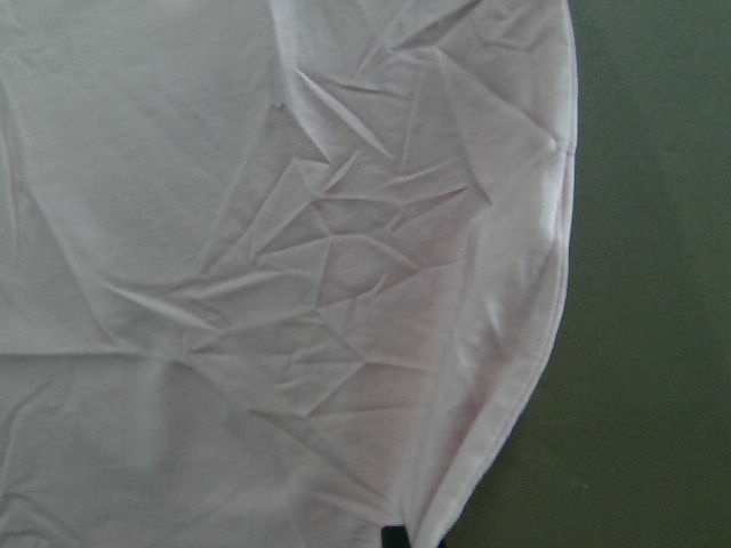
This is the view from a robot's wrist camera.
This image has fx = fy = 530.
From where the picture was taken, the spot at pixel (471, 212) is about 0.202m away.
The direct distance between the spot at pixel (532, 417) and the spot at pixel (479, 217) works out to 0.077m.
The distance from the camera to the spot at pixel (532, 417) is 0.197m.
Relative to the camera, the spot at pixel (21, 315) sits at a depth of 0.220m.
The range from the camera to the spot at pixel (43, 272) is 0.220m.
